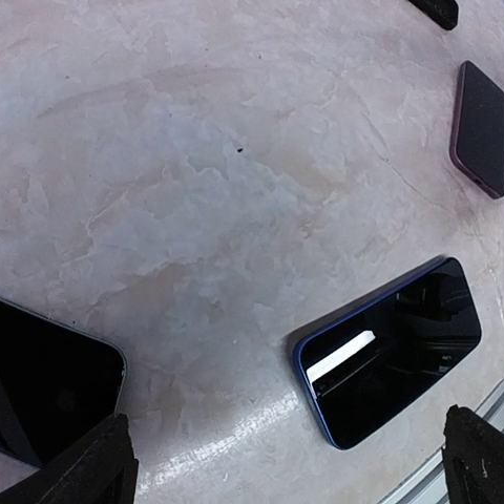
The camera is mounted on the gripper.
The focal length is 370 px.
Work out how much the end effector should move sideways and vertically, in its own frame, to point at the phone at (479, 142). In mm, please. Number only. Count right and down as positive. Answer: 177, -47
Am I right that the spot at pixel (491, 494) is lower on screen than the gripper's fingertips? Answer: yes
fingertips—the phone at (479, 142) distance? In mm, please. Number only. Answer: 306
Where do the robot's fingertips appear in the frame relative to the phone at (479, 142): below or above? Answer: below
